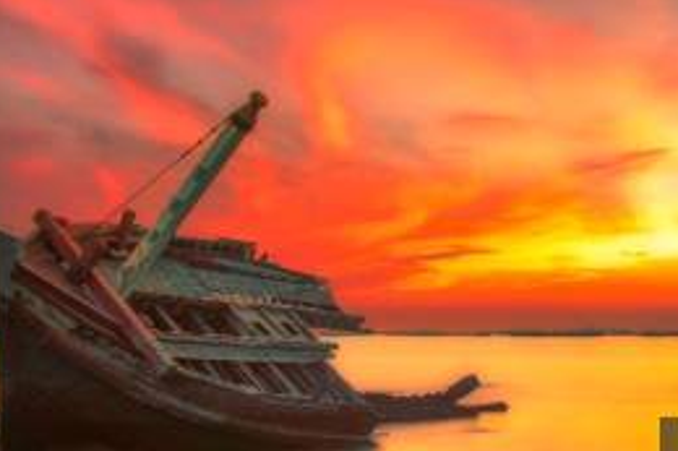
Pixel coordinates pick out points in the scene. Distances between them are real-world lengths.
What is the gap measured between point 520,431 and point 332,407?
16.3 m

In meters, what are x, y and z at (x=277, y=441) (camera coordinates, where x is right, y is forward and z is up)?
(-2.08, 34.78, -7.52)

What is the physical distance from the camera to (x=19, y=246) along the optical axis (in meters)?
31.2

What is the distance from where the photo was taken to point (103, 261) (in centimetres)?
3202

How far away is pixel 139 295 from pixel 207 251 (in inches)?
196

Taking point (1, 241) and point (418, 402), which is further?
point (418, 402)

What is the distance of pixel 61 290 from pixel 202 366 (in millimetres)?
6185

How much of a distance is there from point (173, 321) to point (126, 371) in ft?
14.4

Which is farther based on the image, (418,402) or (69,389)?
(418,402)

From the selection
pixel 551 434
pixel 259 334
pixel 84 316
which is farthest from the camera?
pixel 551 434

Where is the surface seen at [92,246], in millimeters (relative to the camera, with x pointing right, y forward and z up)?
(-7131, 31294, -718)

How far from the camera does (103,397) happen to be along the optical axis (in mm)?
30611

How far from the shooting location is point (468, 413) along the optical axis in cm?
5871

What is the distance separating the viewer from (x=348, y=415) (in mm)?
39026

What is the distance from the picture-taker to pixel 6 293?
31.1 m

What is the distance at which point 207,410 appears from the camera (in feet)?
103

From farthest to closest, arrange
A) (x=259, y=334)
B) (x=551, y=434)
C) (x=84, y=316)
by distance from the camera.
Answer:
(x=551, y=434)
(x=259, y=334)
(x=84, y=316)

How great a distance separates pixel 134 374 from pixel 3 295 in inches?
176

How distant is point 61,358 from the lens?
30.5 meters

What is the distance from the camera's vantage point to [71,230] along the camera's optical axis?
3186 centimetres

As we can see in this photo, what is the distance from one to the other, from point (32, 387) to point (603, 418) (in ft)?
120

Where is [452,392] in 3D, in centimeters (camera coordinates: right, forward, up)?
(681, 5930, -1010)

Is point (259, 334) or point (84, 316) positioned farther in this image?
point (259, 334)
